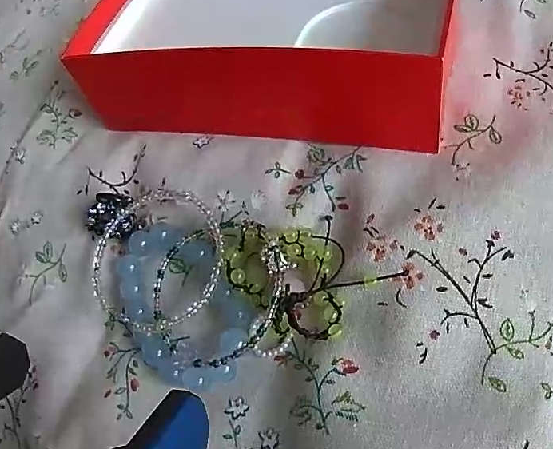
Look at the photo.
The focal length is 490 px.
Question: Is the separation between the spot at column 502, row 33 and the camera under 9.3 centimetres?
Answer: No.

Question: how far between the spot at column 31, row 417 and the spot at column 399, row 28
Answer: 23.6 centimetres.

Question: Let me know the depth of the spot at column 31, row 132.
Answer: 27.2 centimetres.

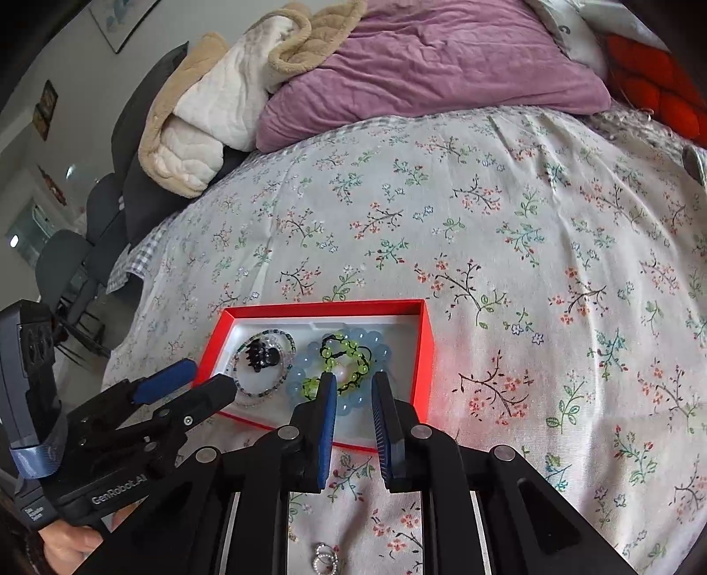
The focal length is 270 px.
Question: Is the separation between the beige blanket near column 199, row 111 and the camera under 20 centimetres?
Answer: No.

Question: how far between the beige blanket near column 199, row 111 and the spot at column 169, row 113
Answer: 9.3 centimetres.

Question: Let me know the depth of the spot at column 291, row 358.
Answer: 19.4 centimetres.

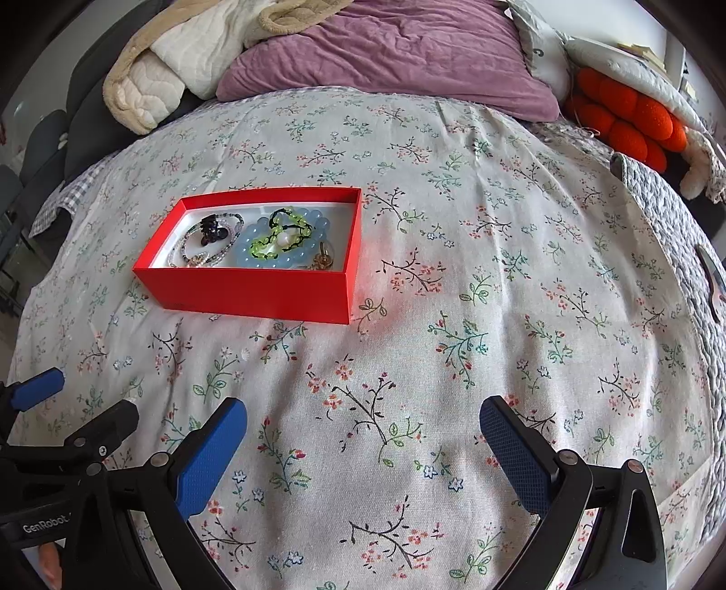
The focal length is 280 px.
Question: Is the separation between the bed near column 499, row 272 and the camera under 31 centimetres?
Answer: Yes.

Question: how far between the spot at column 137, row 203 and the bed near column 499, row 272
Answer: 48.8 centimetres.

Question: Let me know the depth of the spot at column 546, row 345.
Answer: 18.3 centimetres.

